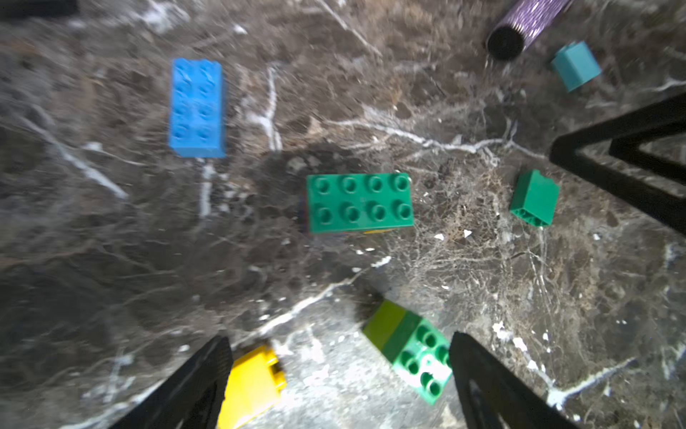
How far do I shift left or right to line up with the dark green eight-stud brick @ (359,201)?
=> 13 mm right.
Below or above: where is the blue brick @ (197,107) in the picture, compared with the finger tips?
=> Above.
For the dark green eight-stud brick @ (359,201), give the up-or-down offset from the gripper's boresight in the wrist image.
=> 27 mm up.
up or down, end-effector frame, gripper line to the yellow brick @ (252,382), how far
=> 76 mm down.
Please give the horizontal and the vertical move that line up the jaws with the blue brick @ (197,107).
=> 100 mm left, 70 mm up.
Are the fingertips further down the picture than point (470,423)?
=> No.
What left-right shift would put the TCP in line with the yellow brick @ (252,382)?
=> 55 mm left.
